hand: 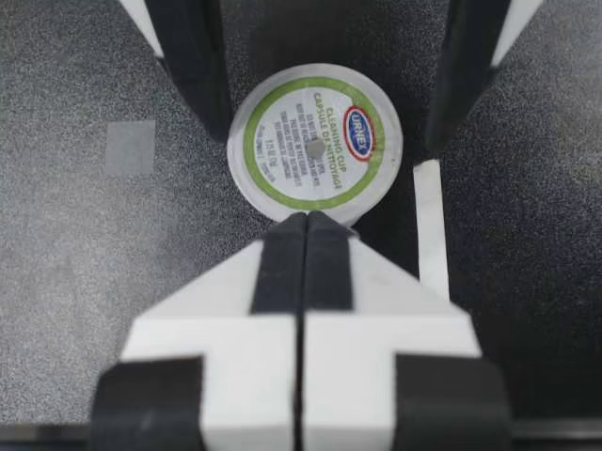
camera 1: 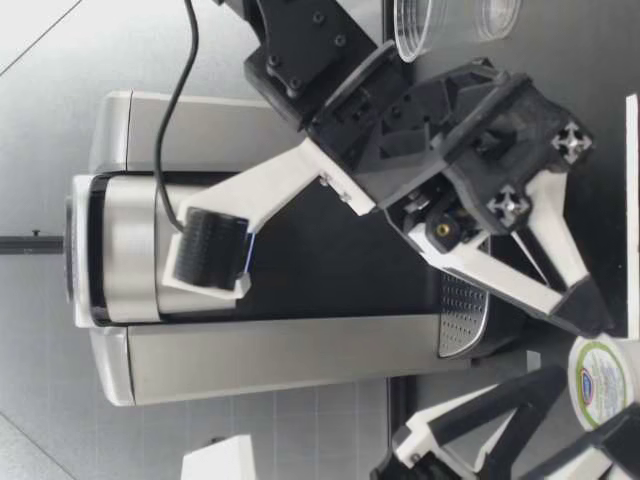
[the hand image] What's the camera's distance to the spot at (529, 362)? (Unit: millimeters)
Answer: Approx. 193 millimeters.
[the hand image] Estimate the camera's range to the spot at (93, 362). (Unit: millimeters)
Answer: Approx. 207 millimeters.
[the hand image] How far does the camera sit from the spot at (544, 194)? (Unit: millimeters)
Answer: Approx. 205 millimeters.
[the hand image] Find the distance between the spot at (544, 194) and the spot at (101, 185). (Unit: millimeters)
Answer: Approx. 158 millimeters.
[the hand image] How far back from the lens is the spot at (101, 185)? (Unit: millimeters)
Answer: Approx. 221 millimeters.
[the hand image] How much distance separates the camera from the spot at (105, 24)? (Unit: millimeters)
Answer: Approx. 237 millimeters.
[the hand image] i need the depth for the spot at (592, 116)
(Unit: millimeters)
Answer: Approx. 210 millimeters.
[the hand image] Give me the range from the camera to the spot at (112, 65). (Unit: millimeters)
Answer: Approx. 232 millimeters.
